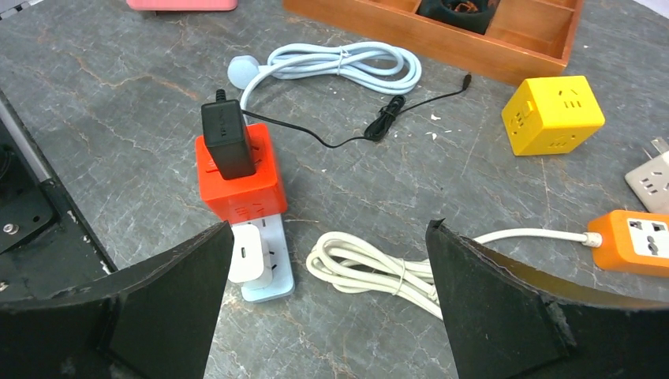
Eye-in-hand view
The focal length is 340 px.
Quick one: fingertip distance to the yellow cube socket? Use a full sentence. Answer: The gap between the jaw tips and the yellow cube socket is about 0.278 m.
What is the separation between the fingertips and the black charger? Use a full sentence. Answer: The distance separating the black charger from the fingertips is 0.117 m.
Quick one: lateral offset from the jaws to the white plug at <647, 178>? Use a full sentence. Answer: Taken left-right from the claw, the white plug at <647, 178> is located 0.305 m right.
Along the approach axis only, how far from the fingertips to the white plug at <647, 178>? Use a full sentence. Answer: The gripper's remaining advance to be level with the white plug at <647, 178> is 0.134 m.
